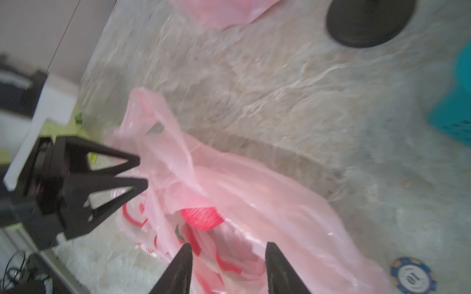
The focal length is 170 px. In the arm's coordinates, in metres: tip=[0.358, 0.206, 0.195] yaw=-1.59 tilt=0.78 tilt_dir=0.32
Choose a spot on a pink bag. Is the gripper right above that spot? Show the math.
Pink bag: at (231, 15)
Spot straight below the gripper: (266, 217)
Error right in the image ≈ -0.050 m
Error up in the image ≈ 0.372 m
Image right, in the arm's axes = (cos(yaw), sin(yaw)) = (cos(-1.59), sin(-1.59)) = (-0.019, -1.000)
Image up, in the arm's axes = (-sin(yaw), cos(yaw)) = (1.000, -0.019)
Move = error right × image right + error up × image up = -0.050 × (-0.019, -1.000) + 0.372 × (1.000, -0.019) = (0.373, 0.043) m
New position = tip + move = (0.358, 0.206) + (0.373, 0.043) = (0.731, 0.249) m
Length of the move = √(0.373² + 0.043²) = 0.375 m
Lined up (within 0.02 m)? 0.375 ≥ 0.02, so no
